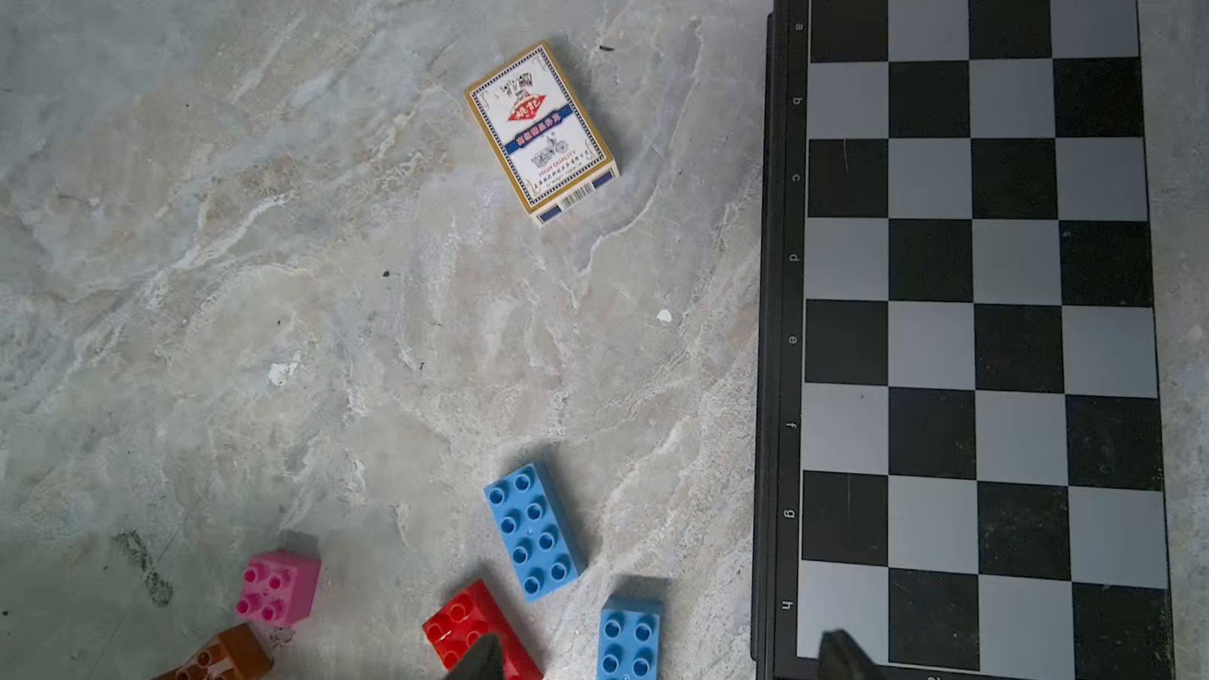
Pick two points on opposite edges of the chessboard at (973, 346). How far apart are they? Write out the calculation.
Actual size ≈ 17.9 cm
Opposite edges: (760, 356), (1154, 339)
Size in pixels = √((1154 - 760)² + (356 - 339)²) = 394 px
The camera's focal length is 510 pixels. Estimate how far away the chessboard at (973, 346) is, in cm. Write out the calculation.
Distance from the camera = focal length × actual size / size in pixels = 510 × 17.9 / 394 = 23.2 cm
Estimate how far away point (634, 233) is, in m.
0.301
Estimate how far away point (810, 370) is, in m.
0.246
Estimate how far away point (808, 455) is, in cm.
24.3
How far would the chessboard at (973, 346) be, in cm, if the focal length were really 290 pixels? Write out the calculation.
Distance from the camera = focal length × actual size / size in pixels = 290 × 17.9 / 394 = 13.2 cm
